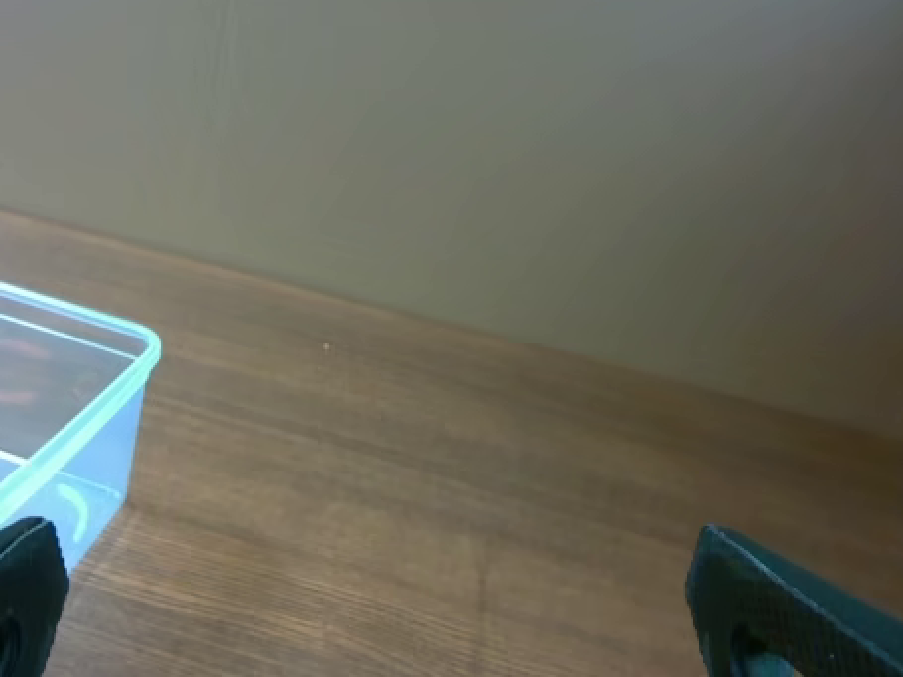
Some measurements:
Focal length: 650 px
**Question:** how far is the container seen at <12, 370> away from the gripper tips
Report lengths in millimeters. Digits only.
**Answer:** 300

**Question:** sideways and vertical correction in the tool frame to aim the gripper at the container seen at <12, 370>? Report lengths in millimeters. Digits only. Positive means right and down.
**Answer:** (-188, 91)

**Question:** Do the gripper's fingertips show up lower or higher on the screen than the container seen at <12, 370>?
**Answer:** lower

